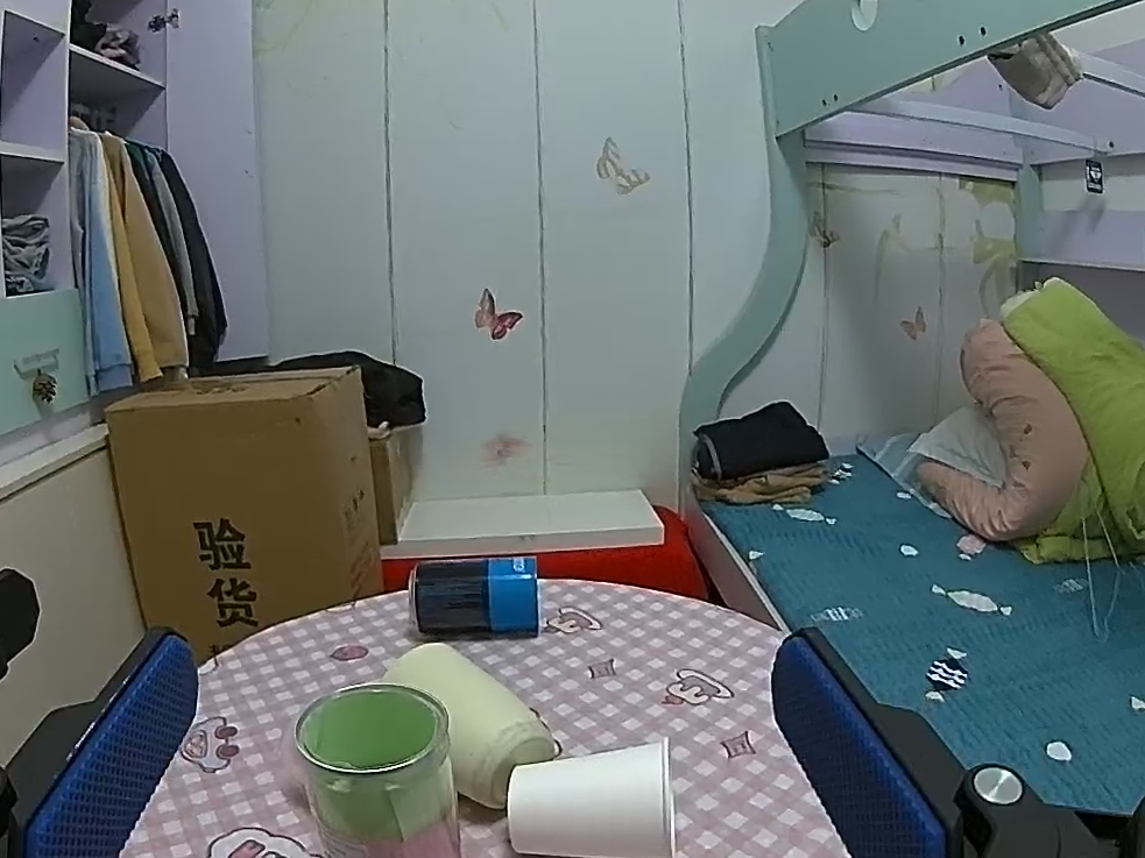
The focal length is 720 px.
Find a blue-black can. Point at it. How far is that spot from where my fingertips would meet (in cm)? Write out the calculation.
Where the fingertips would meet: pixel (486, 631), depth ≈ 12.9 cm
Blue-black can: pixel (475, 596), depth ≈ 60.2 cm
Ahead = object depth - fingertip depth = 60.2 - 12.9 = 47.3 cm
Right of the fingertips ≈ -0.5 cm
Down from the fingertips ≈ 10.2 cm
Distance = √(ahead² + right² + down²) = √(47.3² + (-0.5)² + 10.2²) = 48.4 cm
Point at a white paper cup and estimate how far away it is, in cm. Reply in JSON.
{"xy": [591, 802], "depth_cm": 33.1}
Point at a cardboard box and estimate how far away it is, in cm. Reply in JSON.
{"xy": [248, 503], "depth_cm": 123.0}
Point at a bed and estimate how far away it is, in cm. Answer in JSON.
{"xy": [1062, 643], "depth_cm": 86.1}
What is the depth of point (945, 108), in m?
1.287
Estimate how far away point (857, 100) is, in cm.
119.8
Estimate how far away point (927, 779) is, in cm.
6.9
